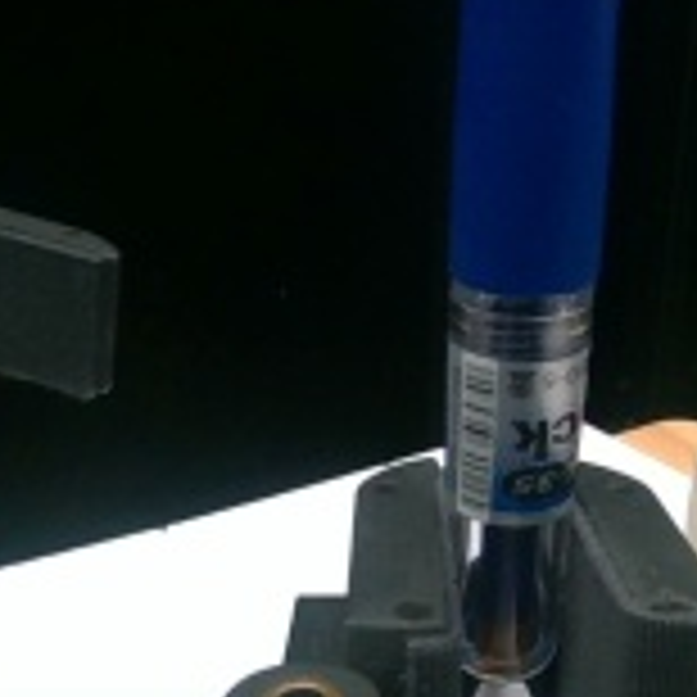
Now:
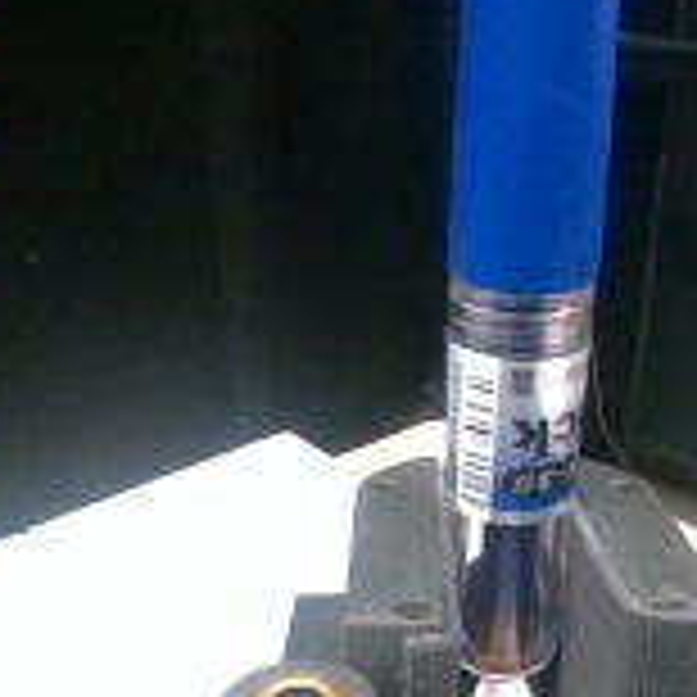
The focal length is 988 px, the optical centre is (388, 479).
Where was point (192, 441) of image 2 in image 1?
[391, 464]
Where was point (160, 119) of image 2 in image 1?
[395, 182]
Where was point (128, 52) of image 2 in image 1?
[376, 124]
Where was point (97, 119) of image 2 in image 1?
[345, 180]
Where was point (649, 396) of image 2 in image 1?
out of view
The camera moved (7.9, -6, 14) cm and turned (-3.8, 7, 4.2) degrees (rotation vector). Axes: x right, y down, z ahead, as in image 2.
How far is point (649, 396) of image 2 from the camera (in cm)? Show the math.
Match in image 1: out of view, so can't triangulate
Estimated depth ~ 141.7 cm
